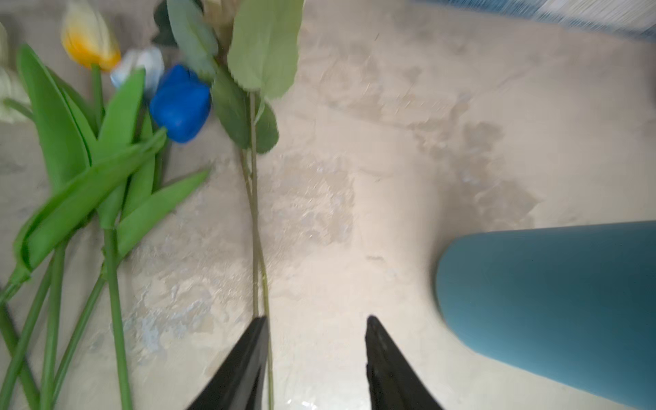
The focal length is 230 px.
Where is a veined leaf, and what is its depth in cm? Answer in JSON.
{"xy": [231, 106], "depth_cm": 18.0}
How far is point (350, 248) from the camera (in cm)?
21.2
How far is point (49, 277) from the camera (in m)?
0.153
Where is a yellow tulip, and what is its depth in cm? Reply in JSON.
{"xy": [90, 43], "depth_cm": 17.0}
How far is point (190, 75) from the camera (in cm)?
19.3
